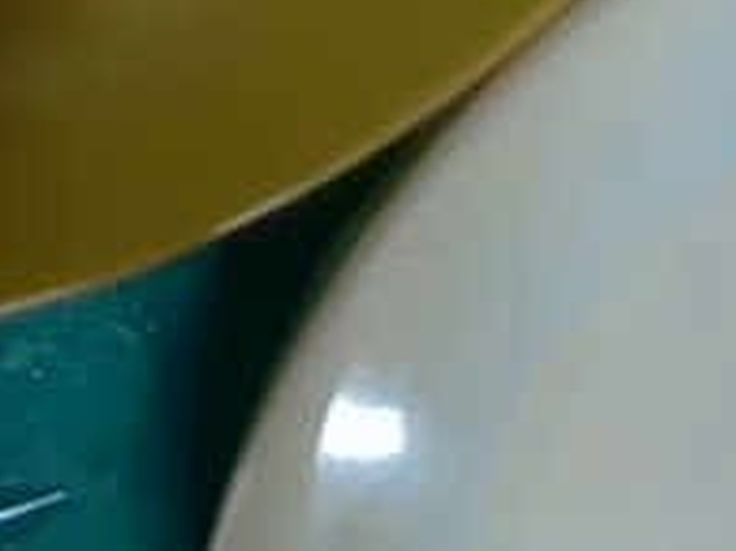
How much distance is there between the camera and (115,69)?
0.353 feet

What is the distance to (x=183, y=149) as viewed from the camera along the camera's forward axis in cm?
10.5

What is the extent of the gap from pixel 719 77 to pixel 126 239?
6.4 cm

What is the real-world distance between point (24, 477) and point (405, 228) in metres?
0.049

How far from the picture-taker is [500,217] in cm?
12.9

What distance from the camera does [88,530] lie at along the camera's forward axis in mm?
136

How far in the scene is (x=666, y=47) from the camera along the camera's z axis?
126 mm

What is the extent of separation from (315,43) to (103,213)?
0.077 feet

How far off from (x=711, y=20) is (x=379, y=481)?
0.058m

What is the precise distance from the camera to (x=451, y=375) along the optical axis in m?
0.136

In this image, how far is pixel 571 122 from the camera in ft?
0.417

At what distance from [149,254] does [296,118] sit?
17mm

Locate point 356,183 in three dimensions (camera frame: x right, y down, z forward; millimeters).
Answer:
(-2, -10, 128)

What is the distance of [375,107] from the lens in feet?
0.342

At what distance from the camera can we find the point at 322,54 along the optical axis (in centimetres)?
10.6

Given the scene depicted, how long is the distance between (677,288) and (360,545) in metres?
0.044

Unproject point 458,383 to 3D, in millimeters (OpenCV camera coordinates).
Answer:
(9, 11, 137)

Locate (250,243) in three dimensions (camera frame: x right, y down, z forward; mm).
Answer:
(-12, -3, 127)
